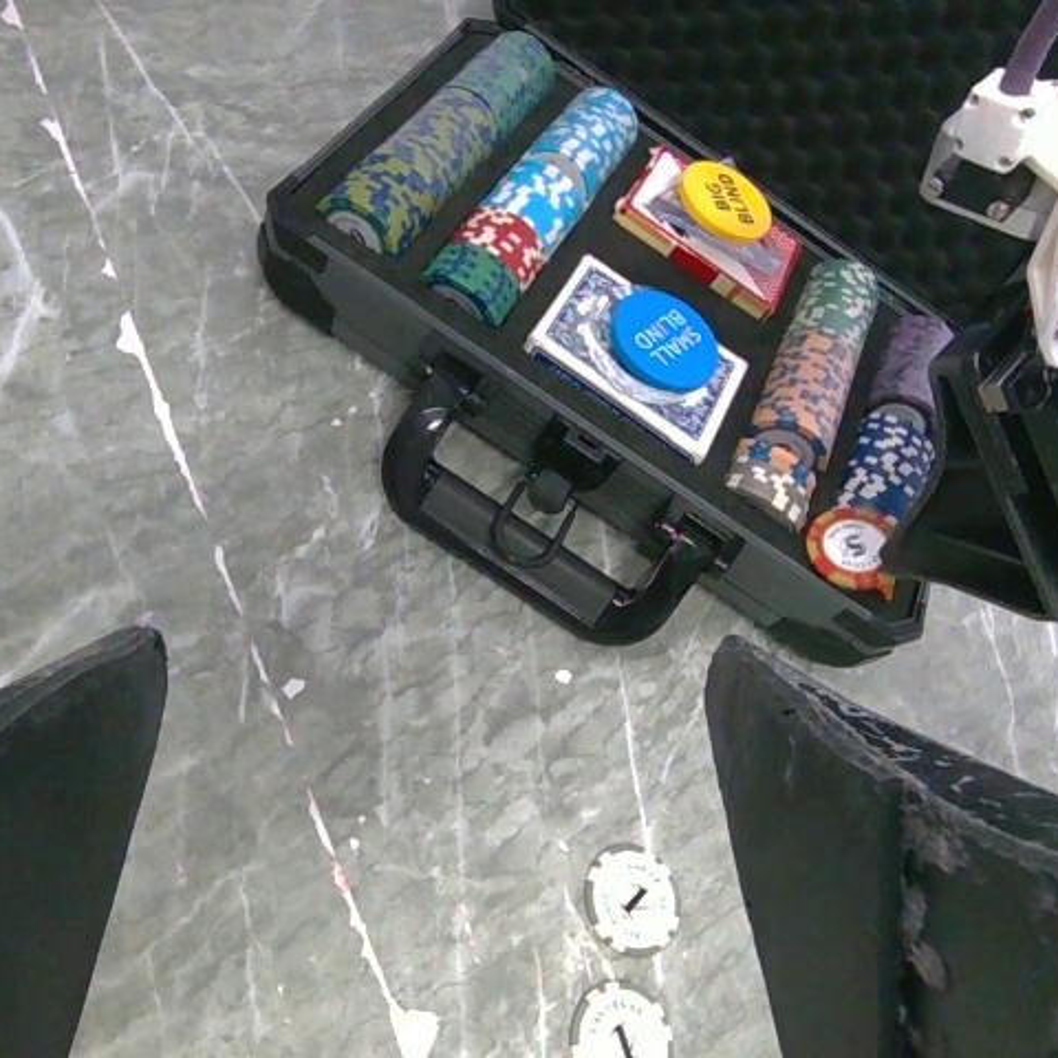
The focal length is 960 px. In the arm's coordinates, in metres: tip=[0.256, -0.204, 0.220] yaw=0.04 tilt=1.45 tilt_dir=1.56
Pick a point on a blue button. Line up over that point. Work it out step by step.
Blue button: pixel (662, 340)
Spot straight below the gripper: (221, 893)
Gap right in the image ≈ 0.137 m
Gap up in the image ≈ 0.217 m
Image right, in the arm's axes = (cos(yaw), sin(yaw)) = (cos(0.04), sin(0.04)) = (0.999, 0.040)
Image up, in the arm's axes = (-sin(yaw), cos(yaw)) = (-0.040, 0.999)
Move = gap right · image right + gap up · image up = 0.137 · (0.999, 0.040) + 0.217 · (-0.040, 0.999) = (0.128, 0.222) m
Target = tip + move = (0.256, -0.204) + (0.128, 0.222) = (0.384, 0.018) m
Distance to move = √(0.128² + 0.222²) = 0.256 m
Lined up before the move (within 0.02 m)? 0.256 ≥ 0.02, so no
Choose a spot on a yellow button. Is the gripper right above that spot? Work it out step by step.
Yellow button: pixel (721, 197)
Spot straight below the gripper: (221, 893)
Gap right in the image ≈ 0.177 m
Gap up in the image ≈ 0.317 m
Image right, in the arm's axes = (cos(yaw), sin(yaw)) = (cos(0.04), sin(0.04)) = (0.999, 0.040)
Image up, in the arm's axes = (-sin(yaw), cos(yaw)) = (-0.040, 0.999)
Move = gap right · image right + gap up · image up = 0.177 · (0.999, 0.040) + 0.317 · (-0.040, 0.999) = (0.164, 0.324) m
Target = tip + move = (0.256, -0.204) + (0.164, 0.324) = (0.420, 0.120) m
Distance to move = √(0.164² + 0.324²) = 0.363 m
Lined up (within 0.02 m)? 0.363 ≥ 0.02, so no
